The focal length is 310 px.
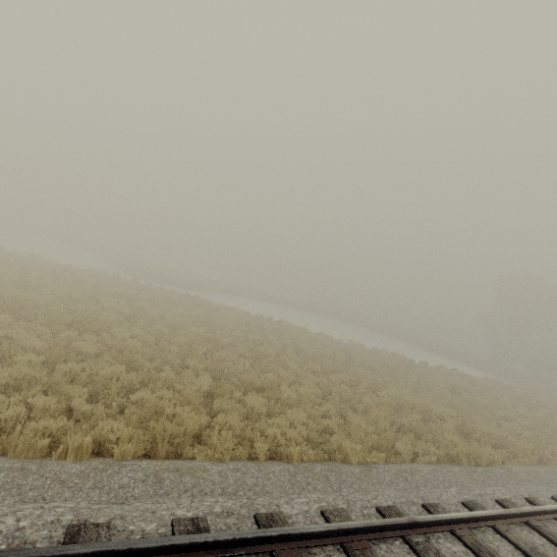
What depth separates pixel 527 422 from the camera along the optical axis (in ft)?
49.1

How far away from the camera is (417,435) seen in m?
9.70

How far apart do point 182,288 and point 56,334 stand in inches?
997

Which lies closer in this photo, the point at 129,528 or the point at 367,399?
the point at 129,528

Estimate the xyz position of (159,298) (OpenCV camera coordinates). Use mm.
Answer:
(-7629, 1341, 19875)

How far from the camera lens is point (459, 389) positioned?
18841 millimetres

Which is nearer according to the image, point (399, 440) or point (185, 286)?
point (399, 440)

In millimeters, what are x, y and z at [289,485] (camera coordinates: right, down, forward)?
(176, 3489, 5192)

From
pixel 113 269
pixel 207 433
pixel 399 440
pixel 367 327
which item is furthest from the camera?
pixel 367 327

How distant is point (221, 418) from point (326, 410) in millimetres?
4077

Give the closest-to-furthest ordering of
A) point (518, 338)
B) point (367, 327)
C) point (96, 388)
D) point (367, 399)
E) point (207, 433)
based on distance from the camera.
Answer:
1. point (207, 433)
2. point (96, 388)
3. point (367, 399)
4. point (518, 338)
5. point (367, 327)

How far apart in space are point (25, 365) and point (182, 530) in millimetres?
5643

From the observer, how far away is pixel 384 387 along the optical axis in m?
14.5

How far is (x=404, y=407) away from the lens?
40.2 feet

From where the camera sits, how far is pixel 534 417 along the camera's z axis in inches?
657

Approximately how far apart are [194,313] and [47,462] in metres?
15.7

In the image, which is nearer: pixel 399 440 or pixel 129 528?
pixel 129 528

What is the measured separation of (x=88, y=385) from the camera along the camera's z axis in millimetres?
7024

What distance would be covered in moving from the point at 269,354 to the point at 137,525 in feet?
36.3
